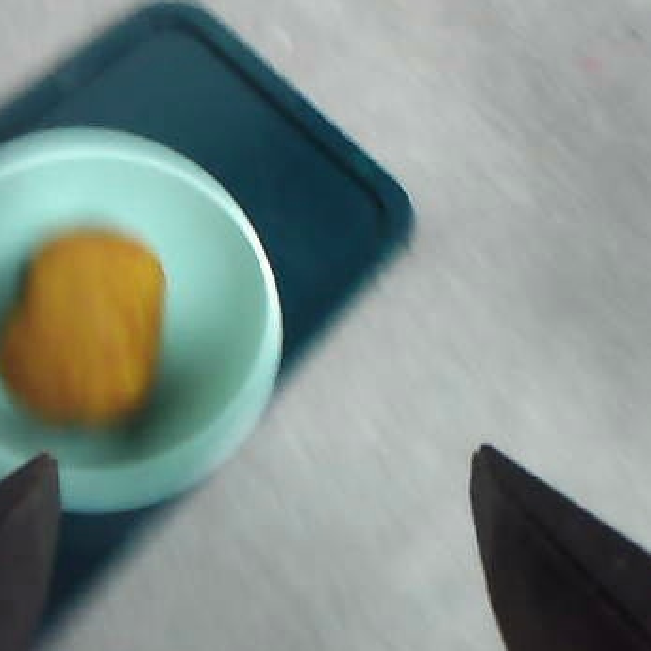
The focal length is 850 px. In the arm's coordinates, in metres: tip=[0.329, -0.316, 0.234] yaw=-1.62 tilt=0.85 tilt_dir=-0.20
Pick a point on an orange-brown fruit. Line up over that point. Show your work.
Orange-brown fruit: pixel (87, 327)
Where the gripper would land: (177, 619)
Offset right in the image ≈ -0.038 m
Offset up in the image ≈ 0.089 m
Image right, in the arm's axes = (cos(yaw), sin(yaw)) = (cos(-1.62), sin(-1.62)) = (-0.049, -0.999)
Image up, in the arm's axes = (-sin(yaw), cos(yaw)) = (0.999, -0.049)
Move = offset right × image right + offset up × image up = -0.038 × (-0.049, -0.999) + 0.089 × (0.999, -0.049) = (0.091, 0.034) m
Goal = tip + move = (0.329, -0.316) + (0.091, 0.034) = (0.420, -0.282) m
Length of the move = √(0.091² + 0.034²) = 0.097 m
Lined up already (within 0.02 m)? 0.097 ≥ 0.02, so no
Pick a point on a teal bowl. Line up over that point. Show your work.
Teal bowl: pixel (221, 289)
Where the gripper would land: (177, 619)
Offset right in the image ≈ 0.009 m
Offset up in the image ≈ 0.110 m
Image right, in the arm's axes = (cos(yaw), sin(yaw)) = (cos(-1.62), sin(-1.62)) = (-0.049, -0.999)
Image up, in the arm's axes = (-sin(yaw), cos(yaw)) = (0.999, -0.049)
Move = offset right × image right + offset up × image up = 0.009 × (-0.049, -0.999) + 0.110 × (0.999, -0.049) = (0.109, -0.014) m
Goal = tip + move = (0.329, -0.316) + (0.109, -0.014) = (0.438, -0.330) m
Length of the move = √(0.109² + (-0.014)²) = 0.110 m
Lined up already (within 0.02 m)? 0.110 ≥ 0.02, so no
